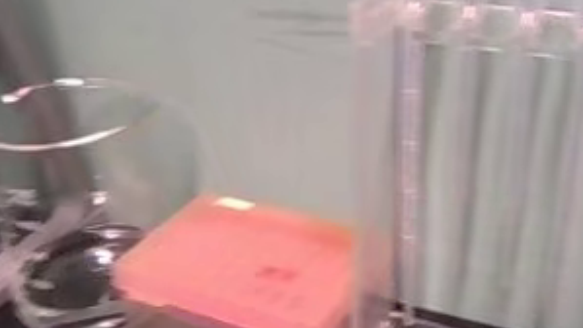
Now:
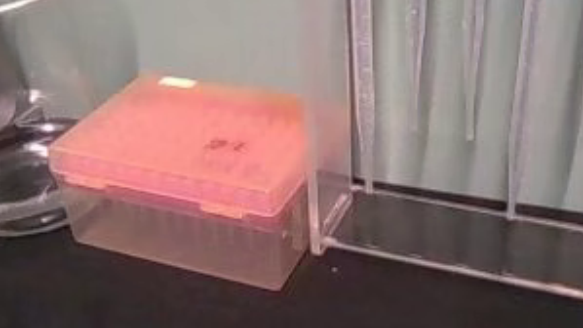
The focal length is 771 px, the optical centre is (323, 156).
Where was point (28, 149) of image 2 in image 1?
[91, 254]
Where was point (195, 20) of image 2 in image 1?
[255, 147]
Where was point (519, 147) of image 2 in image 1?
[554, 289]
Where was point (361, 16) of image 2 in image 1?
[410, 159]
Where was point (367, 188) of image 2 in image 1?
[407, 316]
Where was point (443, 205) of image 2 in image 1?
out of view
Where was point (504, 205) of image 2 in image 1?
out of view
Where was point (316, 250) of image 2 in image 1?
out of view
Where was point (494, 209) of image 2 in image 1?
out of view
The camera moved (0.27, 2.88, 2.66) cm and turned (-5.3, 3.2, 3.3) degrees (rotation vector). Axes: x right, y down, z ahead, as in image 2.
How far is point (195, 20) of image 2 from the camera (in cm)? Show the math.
In image 1: (255, 147)
Lens distortion: small
Without the rotation = (255, 147) rotated by (5.3, -3.2, -3.3) degrees = (208, 80)
Parallax in y = 80 − 20 = 60 px
Pixels from centre = 80 − 156 = -76 px
Depth = (focal length × move down − pixels from centre × move ahead) ÷ parallax = (771 × 2.88 − (-76) × 2.66) ÷ 60 = (2220.48 − (-202.16)) ÷ 60 = 2422.64 ÷ 60 = 40.4 cm
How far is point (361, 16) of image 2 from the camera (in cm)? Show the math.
In image 1: (410, 159)
Lens distortion: small
Without the rotation = (410, 159) rotated by (5.3, -3.2, -3.3) degrees = (365, 84)
Parallax in y = 84 − 16 = 68 px
Pixels from centre = 84 − 156 = -72 px
Depth = (focal length × move down − pixels from centre × move ahead) ÷ parallax = (771 × 2.88 − (-72) × 2.66) ÷ 68 = (2220.48 − (-191.52)) ÷ 68 = 2412 ÷ 68 = 35.5 cm
